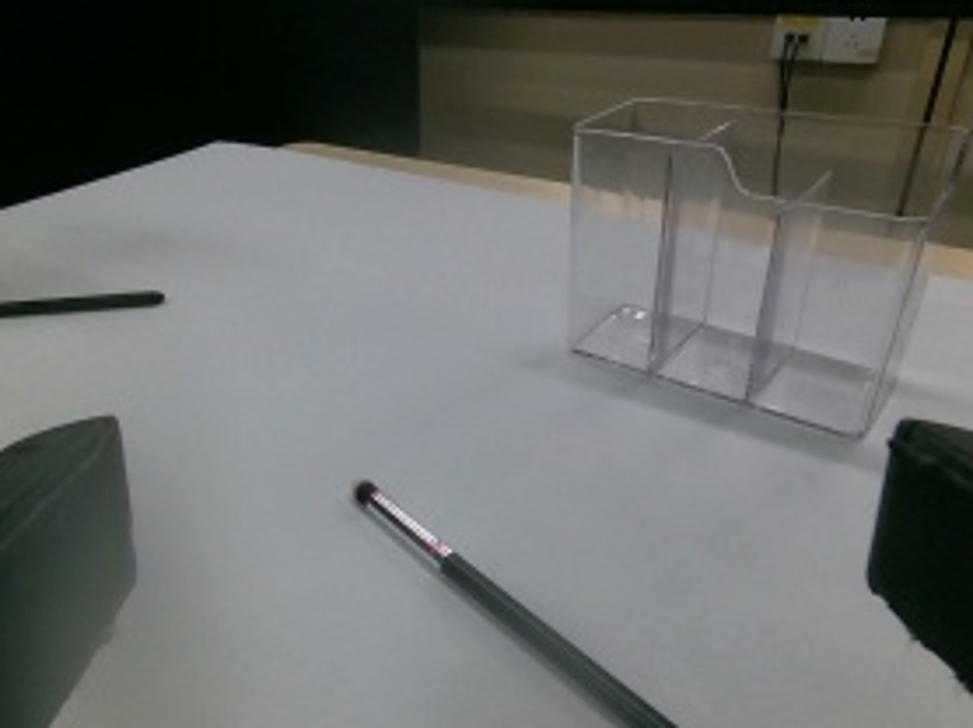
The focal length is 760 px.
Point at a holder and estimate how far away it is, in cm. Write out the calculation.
Position in the image: (757, 211)
Endpoints: (571, 250), (923, 283)
Size in pixels = √((923 - 571)² + (283 - 250)²) = 354 px
Actual size ≈ 12.7 cm
Depth = focal length · actual size / size in pixels = 760 · 12.7 / 354 = 27.3 cm
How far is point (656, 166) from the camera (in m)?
0.280
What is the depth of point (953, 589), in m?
0.080
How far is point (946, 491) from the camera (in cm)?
8.0
